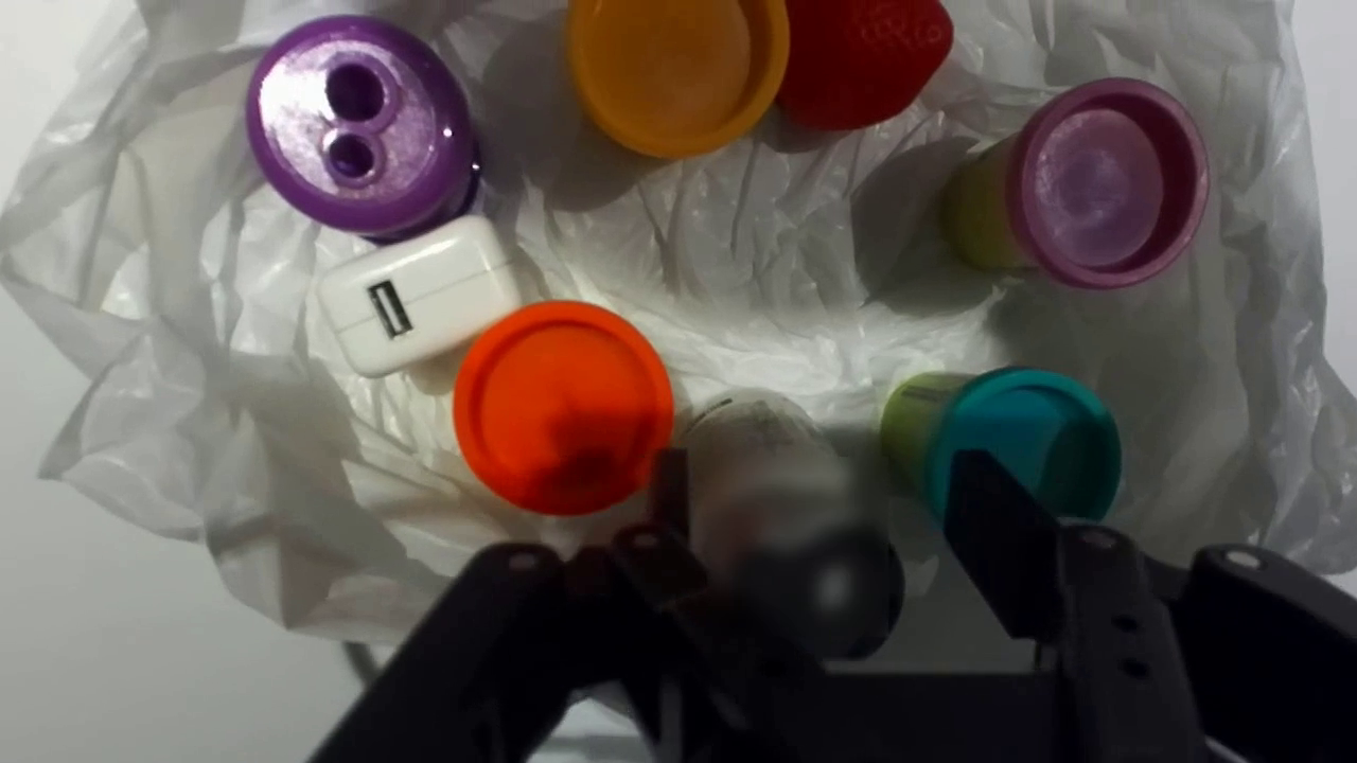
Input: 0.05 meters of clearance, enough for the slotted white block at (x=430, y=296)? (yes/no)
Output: yes
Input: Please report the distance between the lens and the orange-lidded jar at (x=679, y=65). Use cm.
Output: The camera is 17.7 centimeters from the orange-lidded jar at (x=679, y=65).
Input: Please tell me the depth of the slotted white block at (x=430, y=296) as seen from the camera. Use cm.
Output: Depth: 18.2 centimeters.
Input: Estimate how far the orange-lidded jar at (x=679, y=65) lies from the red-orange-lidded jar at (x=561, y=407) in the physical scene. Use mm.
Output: 83 millimeters or so.
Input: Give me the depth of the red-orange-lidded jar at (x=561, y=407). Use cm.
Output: It's about 18.5 centimeters away.
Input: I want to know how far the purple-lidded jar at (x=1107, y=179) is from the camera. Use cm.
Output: It's about 19.6 centimeters away.
